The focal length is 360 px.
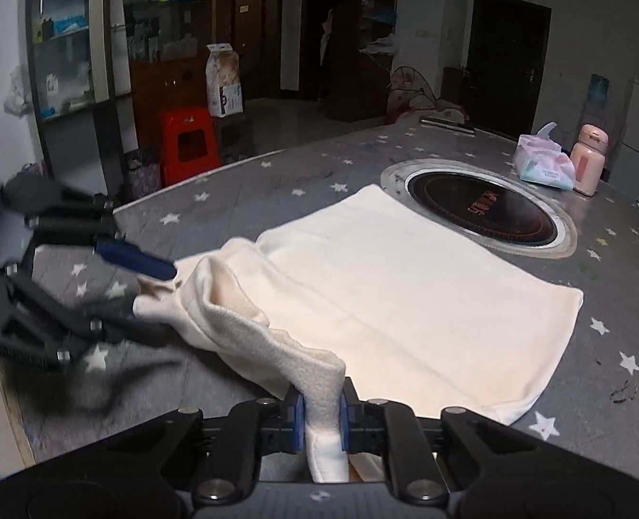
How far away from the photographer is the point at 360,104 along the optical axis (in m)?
3.80

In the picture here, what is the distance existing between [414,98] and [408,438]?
13.883 feet

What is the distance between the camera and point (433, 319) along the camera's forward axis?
264 millimetres

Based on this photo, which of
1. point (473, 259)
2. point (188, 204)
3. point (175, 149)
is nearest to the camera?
point (473, 259)

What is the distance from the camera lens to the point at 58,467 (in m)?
0.05

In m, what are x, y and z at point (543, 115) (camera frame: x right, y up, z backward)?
(2.888, 1.974, -3.689)

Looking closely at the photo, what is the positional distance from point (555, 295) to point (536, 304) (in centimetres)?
2.9

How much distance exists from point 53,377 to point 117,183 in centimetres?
183.8

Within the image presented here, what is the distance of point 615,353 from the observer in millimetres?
240

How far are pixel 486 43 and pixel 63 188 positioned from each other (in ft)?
16.83

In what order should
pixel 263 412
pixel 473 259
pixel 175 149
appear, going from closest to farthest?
pixel 263 412, pixel 473 259, pixel 175 149

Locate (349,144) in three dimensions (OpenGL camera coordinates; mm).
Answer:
(59, 226, -670)

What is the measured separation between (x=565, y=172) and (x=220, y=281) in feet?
2.24

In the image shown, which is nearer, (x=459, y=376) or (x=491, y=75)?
(x=459, y=376)

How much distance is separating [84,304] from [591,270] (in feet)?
1.85

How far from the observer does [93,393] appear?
19.4 centimetres

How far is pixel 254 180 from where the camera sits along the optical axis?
0.49 metres

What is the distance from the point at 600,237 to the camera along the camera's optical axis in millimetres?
443

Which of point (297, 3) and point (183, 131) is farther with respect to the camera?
point (297, 3)

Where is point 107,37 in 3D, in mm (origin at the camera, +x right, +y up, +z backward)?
(-977, 1081, -1203)

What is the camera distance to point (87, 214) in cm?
20.7

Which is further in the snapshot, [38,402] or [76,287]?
[76,287]

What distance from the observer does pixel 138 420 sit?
7.20 inches
